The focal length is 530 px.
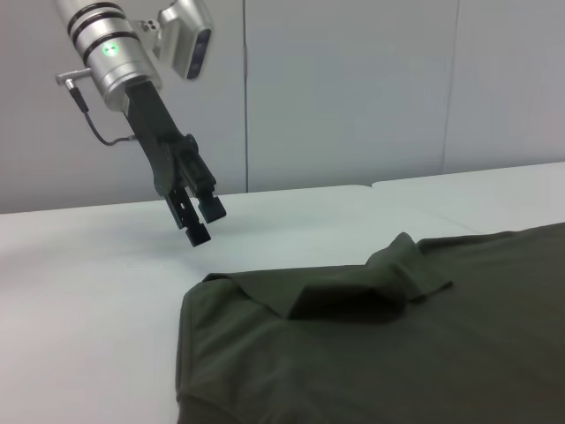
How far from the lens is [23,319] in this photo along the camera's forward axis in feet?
1.46

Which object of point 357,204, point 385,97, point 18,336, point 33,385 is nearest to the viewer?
point 33,385

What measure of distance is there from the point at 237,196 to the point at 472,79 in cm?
49.3

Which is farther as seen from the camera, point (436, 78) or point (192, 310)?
point (436, 78)

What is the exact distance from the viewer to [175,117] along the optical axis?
0.82 m

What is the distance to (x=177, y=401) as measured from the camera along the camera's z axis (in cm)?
34.4

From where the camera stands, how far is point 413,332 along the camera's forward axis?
1.381ft

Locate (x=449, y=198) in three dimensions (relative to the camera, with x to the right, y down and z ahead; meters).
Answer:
(0.252, -0.024, 0.835)

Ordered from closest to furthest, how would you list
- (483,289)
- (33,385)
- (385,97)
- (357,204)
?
(33,385)
(483,289)
(357,204)
(385,97)

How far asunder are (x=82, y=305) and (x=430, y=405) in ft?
0.99

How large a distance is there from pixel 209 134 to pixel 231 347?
1.683 feet

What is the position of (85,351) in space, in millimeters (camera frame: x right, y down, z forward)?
(-150, 102, 400)

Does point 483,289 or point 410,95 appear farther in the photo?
point 410,95

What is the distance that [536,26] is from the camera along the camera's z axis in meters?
0.99

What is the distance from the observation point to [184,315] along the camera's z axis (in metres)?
0.44

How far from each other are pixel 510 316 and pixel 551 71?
2.462 feet

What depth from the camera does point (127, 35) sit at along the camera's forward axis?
527 millimetres

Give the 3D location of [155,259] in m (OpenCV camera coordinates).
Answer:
(-0.142, 0.049, 0.576)

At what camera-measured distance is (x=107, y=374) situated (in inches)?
14.61

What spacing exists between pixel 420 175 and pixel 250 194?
0.35 meters

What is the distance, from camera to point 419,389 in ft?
1.15

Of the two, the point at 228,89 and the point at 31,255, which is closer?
the point at 31,255

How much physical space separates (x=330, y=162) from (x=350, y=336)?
1.824ft
